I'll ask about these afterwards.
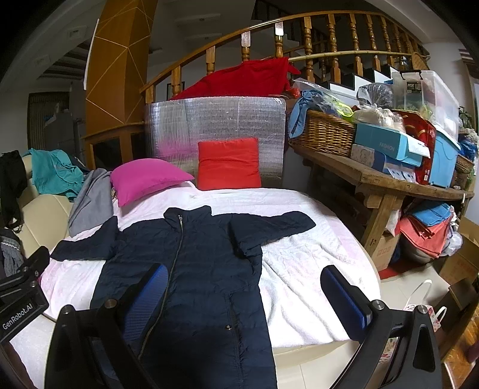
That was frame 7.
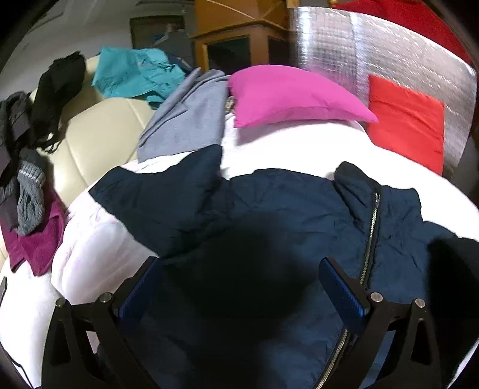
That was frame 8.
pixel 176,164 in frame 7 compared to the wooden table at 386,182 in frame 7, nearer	the wooden table at 386,182 in frame 7
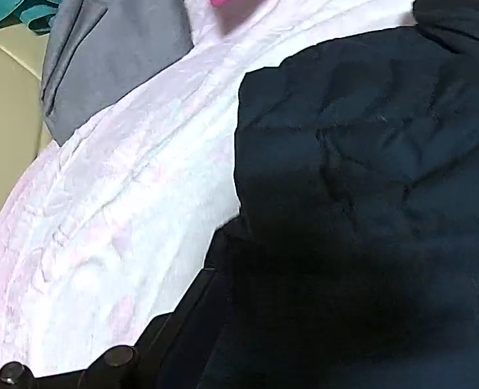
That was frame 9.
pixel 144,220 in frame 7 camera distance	73.3 centimeters
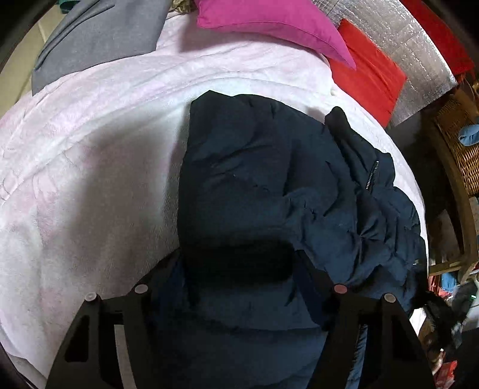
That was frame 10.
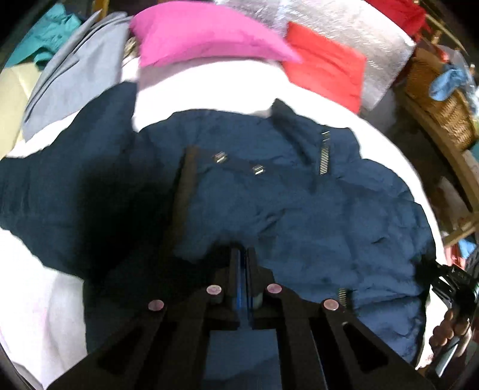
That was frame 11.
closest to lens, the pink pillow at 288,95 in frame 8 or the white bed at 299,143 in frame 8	the pink pillow
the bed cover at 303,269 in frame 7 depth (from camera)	48.7 centimeters
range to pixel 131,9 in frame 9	57.5 centimeters
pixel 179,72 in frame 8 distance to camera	58.6 centimeters
